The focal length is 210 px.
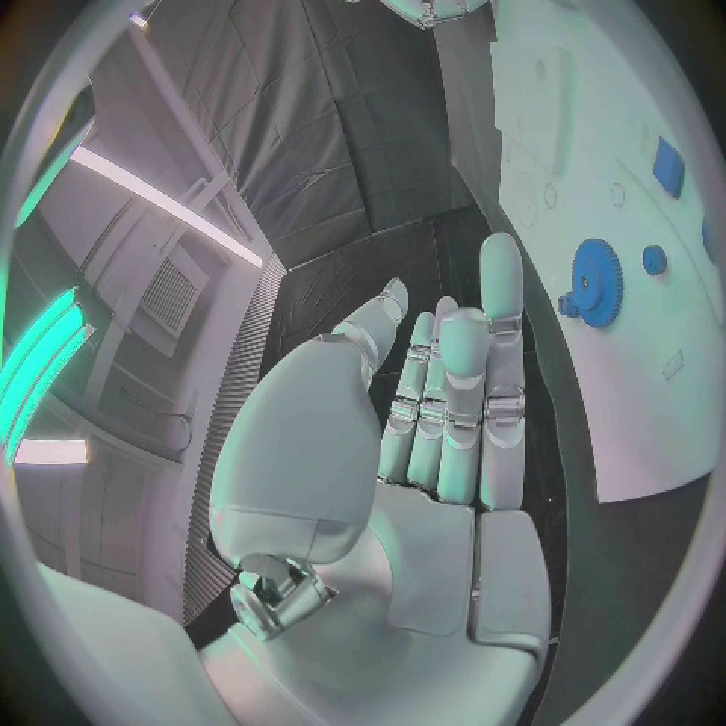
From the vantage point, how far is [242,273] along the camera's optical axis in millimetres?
1976

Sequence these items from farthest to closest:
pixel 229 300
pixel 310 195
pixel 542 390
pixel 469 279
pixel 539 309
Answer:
pixel 229 300 → pixel 310 195 → pixel 469 279 → pixel 542 390 → pixel 539 309

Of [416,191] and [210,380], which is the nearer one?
[416,191]

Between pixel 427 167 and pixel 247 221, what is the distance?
7.351 ft

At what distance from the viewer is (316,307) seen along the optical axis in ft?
3.817

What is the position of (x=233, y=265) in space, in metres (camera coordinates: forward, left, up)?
(2.100, 1.626, 0.973)

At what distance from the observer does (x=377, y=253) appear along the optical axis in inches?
44.68

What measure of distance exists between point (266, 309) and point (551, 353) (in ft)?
5.258

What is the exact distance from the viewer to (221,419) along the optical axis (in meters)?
1.110

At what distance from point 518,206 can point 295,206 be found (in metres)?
1.296

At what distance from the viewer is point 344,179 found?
98.8cm

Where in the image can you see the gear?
(598, 282)

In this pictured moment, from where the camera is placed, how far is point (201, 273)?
172.6 cm

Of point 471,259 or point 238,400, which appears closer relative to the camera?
point 471,259

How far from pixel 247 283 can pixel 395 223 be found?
1582 mm

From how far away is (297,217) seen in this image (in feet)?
3.895

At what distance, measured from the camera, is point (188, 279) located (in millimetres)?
1546

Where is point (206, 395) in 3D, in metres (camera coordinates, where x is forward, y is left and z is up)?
(1.322, 1.256, -0.192)
